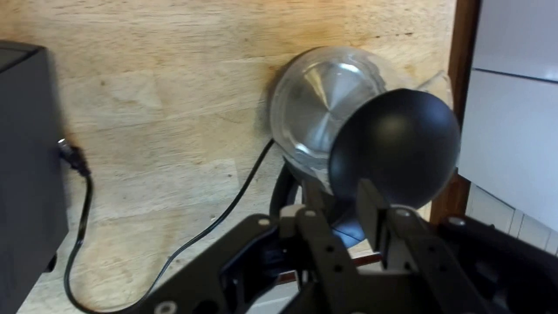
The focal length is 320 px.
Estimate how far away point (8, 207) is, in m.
0.27
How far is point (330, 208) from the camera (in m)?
0.27
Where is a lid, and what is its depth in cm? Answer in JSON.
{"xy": [394, 144], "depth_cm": 24.9}
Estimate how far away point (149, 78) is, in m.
0.38
